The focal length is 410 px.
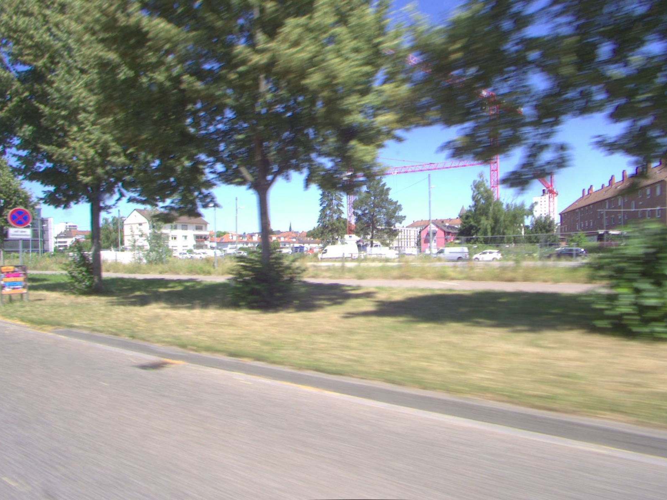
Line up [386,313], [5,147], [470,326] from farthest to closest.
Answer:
[5,147] → [386,313] → [470,326]

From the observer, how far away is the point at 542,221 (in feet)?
234

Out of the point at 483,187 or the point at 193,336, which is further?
the point at 483,187

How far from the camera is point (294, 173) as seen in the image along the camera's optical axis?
14.3m

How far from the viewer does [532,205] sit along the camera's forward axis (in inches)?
2427

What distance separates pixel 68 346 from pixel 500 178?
8805 millimetres

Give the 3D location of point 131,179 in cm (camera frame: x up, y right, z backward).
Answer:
(226, -674, -1418)

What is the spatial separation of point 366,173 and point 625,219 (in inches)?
326

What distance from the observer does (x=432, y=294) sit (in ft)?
42.6

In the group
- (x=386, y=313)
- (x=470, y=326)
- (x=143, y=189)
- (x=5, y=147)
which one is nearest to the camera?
(x=470, y=326)

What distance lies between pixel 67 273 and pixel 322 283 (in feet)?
36.0

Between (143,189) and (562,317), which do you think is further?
(143,189)

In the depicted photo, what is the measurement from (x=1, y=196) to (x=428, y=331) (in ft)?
86.1

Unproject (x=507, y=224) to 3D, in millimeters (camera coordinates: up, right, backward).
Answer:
(3841, 27523, -63243)

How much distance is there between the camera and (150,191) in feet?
46.4

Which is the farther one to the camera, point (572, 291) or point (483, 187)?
point (483, 187)

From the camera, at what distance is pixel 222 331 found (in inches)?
306

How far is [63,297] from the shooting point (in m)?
16.3

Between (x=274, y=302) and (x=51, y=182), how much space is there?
14.1 meters

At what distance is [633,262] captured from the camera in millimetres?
6121

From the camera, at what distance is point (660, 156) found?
54875mm

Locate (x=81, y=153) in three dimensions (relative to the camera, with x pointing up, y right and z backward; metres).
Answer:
(3.20, -8.68, -14.80)

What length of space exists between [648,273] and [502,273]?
10763 mm
